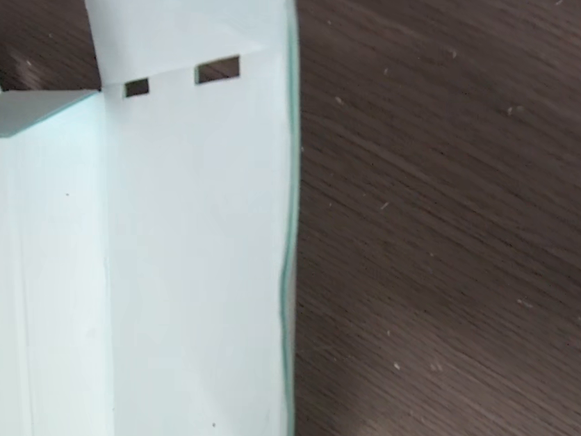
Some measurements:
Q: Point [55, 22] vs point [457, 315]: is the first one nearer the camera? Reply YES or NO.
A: NO
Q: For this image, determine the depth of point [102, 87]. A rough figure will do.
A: It's about 7 inches away.
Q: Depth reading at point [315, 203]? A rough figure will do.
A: Around 6 inches.
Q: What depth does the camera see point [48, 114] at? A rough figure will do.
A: It's about 6 inches away.
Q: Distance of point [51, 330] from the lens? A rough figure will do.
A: Close to 7 inches.
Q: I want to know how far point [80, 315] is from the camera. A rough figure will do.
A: Roughly 7 inches.
